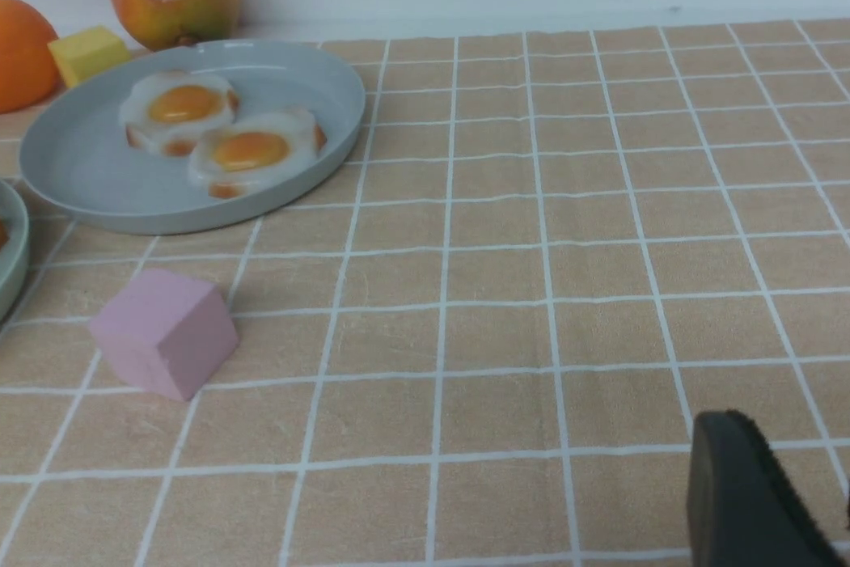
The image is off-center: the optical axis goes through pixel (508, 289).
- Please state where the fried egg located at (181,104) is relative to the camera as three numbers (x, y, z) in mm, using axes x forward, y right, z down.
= (444, -197, -111)
